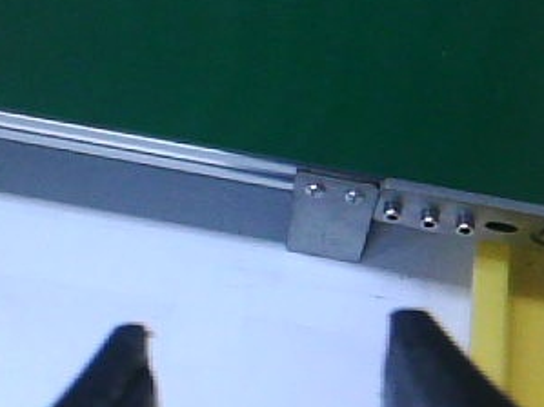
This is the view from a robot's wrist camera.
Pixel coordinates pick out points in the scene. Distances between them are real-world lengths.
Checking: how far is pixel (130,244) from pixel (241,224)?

Around 5.1 cm

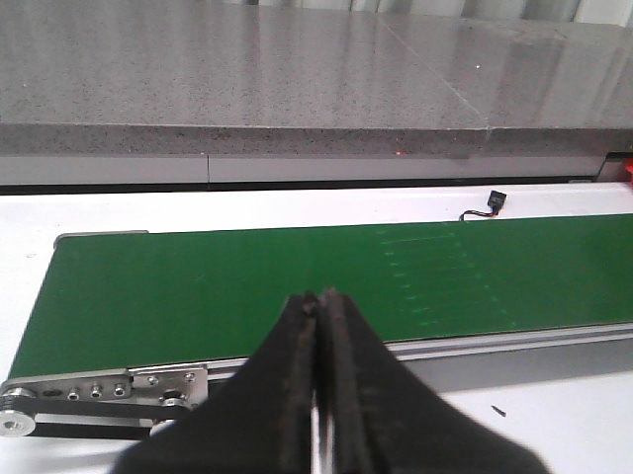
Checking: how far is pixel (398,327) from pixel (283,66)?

Around 52.4 cm

